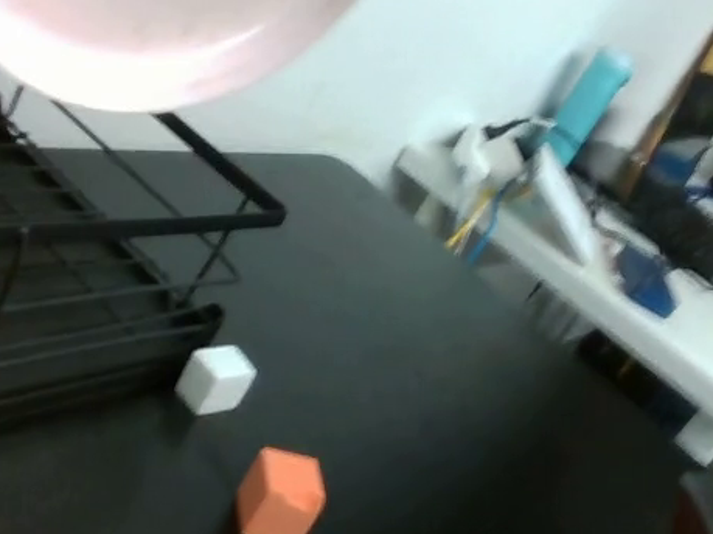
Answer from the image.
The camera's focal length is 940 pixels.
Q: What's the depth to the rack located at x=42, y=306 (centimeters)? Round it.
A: The rack located at x=42, y=306 sits about 62 centimeters away.
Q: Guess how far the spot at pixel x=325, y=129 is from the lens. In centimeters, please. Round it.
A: 122 centimeters.
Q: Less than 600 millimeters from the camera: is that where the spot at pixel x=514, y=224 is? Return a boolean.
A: False
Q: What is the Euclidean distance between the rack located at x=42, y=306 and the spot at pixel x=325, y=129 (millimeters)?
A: Roughly 662 millimeters in a straight line.
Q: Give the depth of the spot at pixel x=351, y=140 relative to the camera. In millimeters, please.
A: It's 1289 millimeters away.
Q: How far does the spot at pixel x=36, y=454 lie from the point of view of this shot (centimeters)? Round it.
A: 52 centimeters, roughly.
